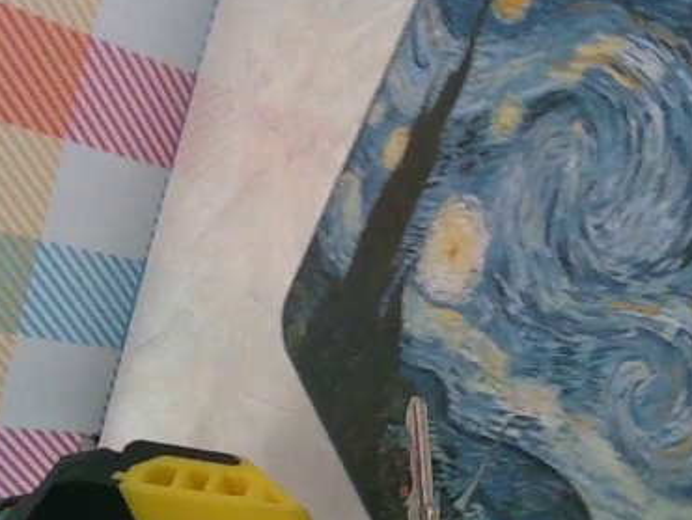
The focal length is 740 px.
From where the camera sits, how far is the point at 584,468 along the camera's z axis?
113 mm

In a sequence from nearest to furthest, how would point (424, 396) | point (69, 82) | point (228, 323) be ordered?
point (424, 396)
point (228, 323)
point (69, 82)

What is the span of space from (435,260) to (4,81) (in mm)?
556

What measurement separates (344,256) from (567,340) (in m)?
0.084

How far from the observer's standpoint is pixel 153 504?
23.3 centimetres

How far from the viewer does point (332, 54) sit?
0.407 metres

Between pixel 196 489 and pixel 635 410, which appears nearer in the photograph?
pixel 635 410

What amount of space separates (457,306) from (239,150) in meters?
0.370

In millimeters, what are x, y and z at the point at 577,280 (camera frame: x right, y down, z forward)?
(40, 3, 123)

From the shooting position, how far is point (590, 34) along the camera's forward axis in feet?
0.436

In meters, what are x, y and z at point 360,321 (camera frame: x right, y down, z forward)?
(0.004, 0.015, 0.181)

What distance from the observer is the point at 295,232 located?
40.0 centimetres

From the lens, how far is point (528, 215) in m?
0.137

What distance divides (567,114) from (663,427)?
0.060 m

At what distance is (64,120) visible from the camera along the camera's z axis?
0.640 metres

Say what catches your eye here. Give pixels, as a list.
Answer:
- thin silvery key (422, 494)

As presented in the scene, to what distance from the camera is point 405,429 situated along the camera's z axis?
0.512 feet

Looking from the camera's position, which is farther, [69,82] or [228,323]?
[69,82]
